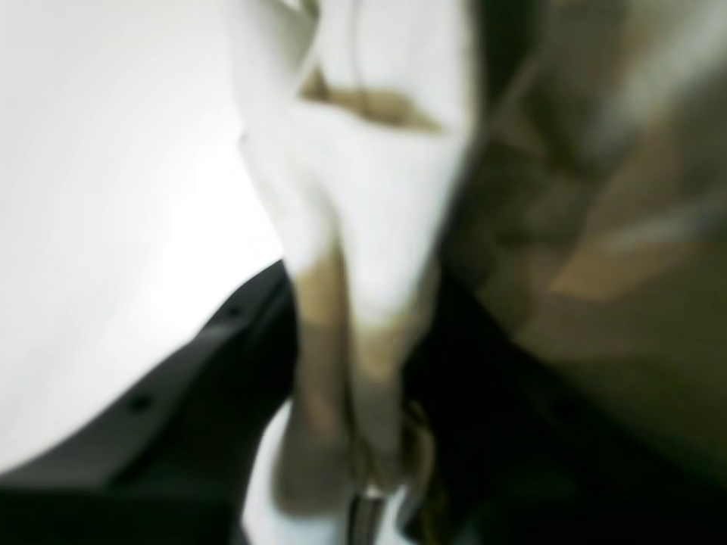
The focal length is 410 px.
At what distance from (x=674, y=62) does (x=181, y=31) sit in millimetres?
118

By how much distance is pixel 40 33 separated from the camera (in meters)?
0.119

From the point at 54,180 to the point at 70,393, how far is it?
0.100 m

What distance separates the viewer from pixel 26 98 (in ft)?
0.422

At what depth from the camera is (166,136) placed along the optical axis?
0.122 meters

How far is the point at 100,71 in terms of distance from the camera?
0.119m

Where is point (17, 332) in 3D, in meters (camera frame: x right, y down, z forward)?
(-0.151, 0.026, 0.174)

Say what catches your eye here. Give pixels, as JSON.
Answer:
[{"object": "t-shirt", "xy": [352, 228]}]

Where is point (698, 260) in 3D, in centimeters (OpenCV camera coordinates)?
(7.9, -0.3, 9.9)

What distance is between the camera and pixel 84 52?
11.9 centimetres

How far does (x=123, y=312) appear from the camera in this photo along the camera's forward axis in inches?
6.07

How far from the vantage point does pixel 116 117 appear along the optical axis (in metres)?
0.124

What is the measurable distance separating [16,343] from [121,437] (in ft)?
0.567

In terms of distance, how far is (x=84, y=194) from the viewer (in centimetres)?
13.7

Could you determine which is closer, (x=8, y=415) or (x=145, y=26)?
(x=145, y=26)

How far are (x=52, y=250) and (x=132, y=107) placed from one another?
0.227 ft

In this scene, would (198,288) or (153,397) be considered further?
(198,288)

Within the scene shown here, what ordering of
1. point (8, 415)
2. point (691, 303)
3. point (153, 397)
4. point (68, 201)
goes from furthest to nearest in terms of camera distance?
point (8, 415), point (68, 201), point (691, 303), point (153, 397)
